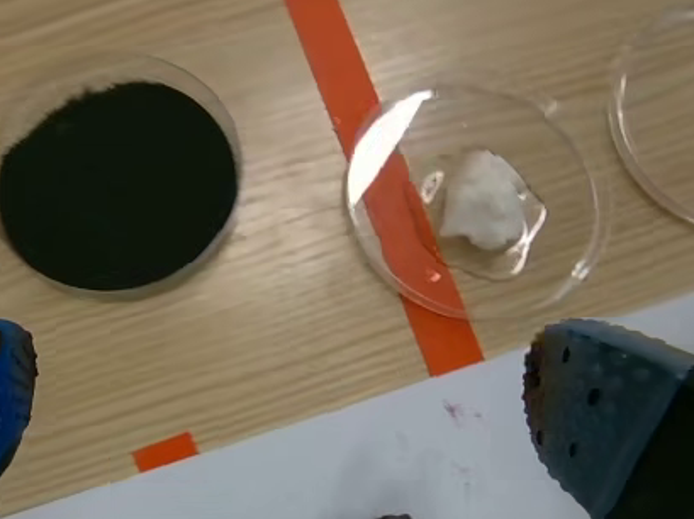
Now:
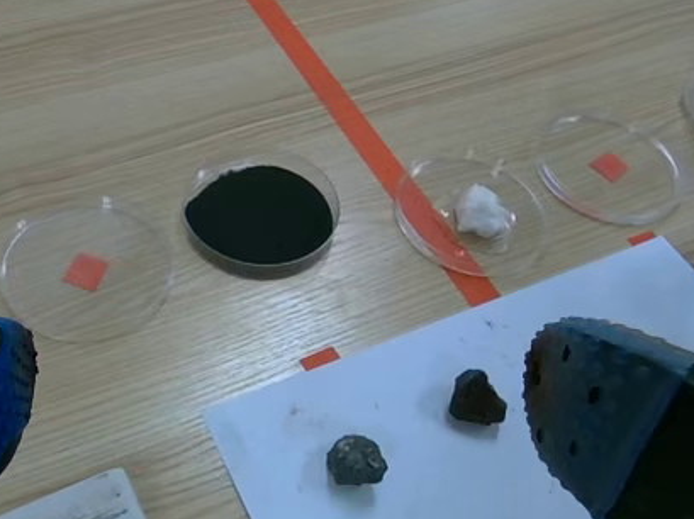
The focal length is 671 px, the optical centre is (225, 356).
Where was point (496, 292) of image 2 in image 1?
[477, 351]
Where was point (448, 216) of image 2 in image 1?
[432, 202]
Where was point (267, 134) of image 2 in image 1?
[164, 18]
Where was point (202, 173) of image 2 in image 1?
[42, 91]
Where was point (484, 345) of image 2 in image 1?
[435, 449]
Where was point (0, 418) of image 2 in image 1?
on the gripper
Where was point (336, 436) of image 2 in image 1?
out of view
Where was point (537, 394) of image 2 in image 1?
on the gripper
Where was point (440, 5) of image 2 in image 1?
out of view
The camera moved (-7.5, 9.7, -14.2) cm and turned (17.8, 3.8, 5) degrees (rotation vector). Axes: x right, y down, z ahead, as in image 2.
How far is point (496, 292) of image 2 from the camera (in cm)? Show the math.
Same point in image 1: (477, 351)
Lens distortion: small
Corrected for the turn = (477, 351) rotated by (-17.8, -3.8, -5) degrees = (444, 542)
Parallax in y = 542 − 292 = 250 px
Pixels from centre = 542 − 356 = 186 px
Depth = (focal length × move down − pixels from centre × move ahead) / parallax = (671 × 9.7 − 186 × (-14.2)) / 250 = (6508.7 − (-2641.2)) / 250 = 9149.9 / 250 = 36.6 cm
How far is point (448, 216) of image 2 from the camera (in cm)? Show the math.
Same point in image 1: (432, 202)
Lens distortion: small
Corrected for the turn = (432, 202) rotated by (-17.8, -3.8, -5) degrees = (375, 399)
Parallax in y = 399 − 216 = 183 px
Pixels from centre = 399 − 356 = 43 px
Depth = (focal length × move down − pixels from centre × move ahead) / parallax = (671 × 9.7 − 43 × (-14.2)) / 183 = (6508.7 − (-610.6)) / 183 = 7119.3 / 183 = 38.9 cm
